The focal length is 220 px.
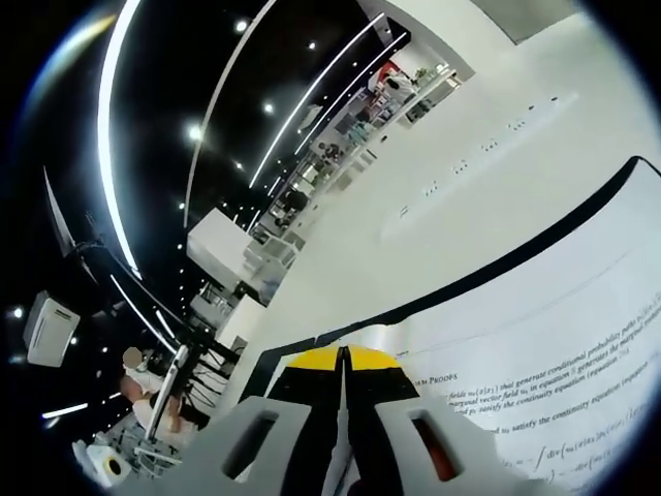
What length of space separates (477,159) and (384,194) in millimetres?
194

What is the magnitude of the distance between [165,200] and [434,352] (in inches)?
162.82

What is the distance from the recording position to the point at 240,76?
2.208 metres

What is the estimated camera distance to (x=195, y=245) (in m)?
3.824

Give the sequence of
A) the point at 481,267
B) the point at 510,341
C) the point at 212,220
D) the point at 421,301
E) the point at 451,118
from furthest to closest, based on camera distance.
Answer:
the point at 212,220 > the point at 451,118 > the point at 421,301 > the point at 481,267 > the point at 510,341

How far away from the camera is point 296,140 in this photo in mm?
4980

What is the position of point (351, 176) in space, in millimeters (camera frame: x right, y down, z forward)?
(182, -1071, 2923)

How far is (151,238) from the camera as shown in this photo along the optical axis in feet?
9.656

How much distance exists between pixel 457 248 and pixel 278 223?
4.858 meters

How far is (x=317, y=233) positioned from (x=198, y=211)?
4.379 meters

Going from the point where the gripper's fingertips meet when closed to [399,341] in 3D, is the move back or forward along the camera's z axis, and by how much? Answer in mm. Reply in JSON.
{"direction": "back", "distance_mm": 21}

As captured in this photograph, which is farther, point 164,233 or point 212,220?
point 212,220

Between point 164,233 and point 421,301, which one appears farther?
point 164,233

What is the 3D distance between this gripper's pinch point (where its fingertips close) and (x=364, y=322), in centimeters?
4.1

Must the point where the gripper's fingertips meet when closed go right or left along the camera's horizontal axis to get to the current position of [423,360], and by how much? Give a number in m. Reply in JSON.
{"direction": "right", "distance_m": 0.033}

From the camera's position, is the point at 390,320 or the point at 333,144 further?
the point at 333,144

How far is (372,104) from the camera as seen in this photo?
12.597 ft

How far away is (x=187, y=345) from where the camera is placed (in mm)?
374

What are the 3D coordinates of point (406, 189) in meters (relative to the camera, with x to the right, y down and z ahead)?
(0.093, -0.087, 0.282)

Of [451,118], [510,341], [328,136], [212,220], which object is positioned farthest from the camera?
[328,136]

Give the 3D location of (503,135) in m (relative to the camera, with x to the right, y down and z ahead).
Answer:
(0.162, -0.115, 0.145)

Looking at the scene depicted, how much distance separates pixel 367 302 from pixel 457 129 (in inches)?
11.60

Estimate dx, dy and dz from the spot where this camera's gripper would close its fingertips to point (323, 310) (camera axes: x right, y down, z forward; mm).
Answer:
(-21, 4, 118)

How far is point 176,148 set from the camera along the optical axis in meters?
2.219

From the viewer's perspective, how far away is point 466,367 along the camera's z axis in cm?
6.4

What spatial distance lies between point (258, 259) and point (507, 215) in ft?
12.703

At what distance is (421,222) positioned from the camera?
7.50 inches
